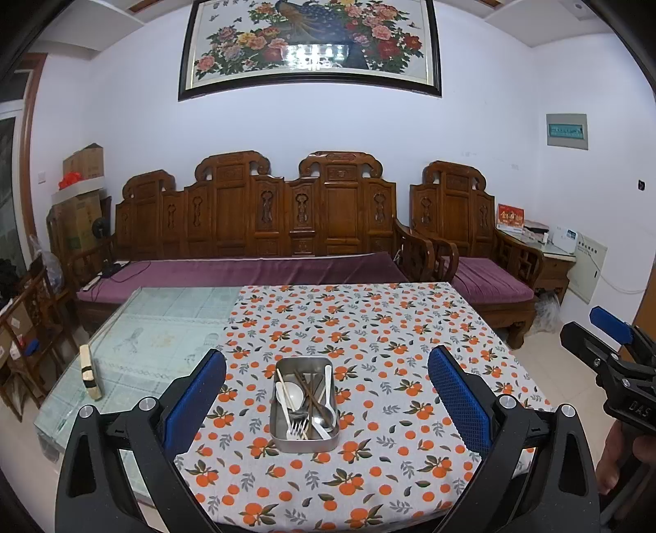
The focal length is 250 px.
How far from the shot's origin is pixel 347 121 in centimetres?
136.7

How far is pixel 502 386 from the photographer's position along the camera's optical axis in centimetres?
47.7

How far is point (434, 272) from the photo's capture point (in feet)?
3.961

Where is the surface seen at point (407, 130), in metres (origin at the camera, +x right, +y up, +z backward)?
(0.527, 0.972, -1.393)

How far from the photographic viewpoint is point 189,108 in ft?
4.080

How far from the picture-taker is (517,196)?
4.968ft

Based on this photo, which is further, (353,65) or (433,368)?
(353,65)

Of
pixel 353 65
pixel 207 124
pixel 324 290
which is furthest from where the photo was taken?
pixel 207 124

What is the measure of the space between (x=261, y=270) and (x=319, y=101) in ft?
3.654

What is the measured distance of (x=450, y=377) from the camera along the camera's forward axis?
0.090m

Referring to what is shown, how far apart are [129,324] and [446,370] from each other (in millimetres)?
961

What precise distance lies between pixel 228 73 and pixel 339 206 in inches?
47.97

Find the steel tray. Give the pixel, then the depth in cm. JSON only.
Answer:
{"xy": [306, 444], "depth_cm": 35.9}

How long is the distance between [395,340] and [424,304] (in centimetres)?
24.0

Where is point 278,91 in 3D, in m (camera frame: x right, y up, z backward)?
(-0.311, 1.193, -1.257)

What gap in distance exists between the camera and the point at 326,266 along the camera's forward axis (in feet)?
4.596

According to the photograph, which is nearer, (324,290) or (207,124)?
(324,290)

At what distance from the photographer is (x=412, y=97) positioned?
128.9 centimetres

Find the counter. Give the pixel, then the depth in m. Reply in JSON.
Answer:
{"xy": [410, 328], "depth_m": 0.719}
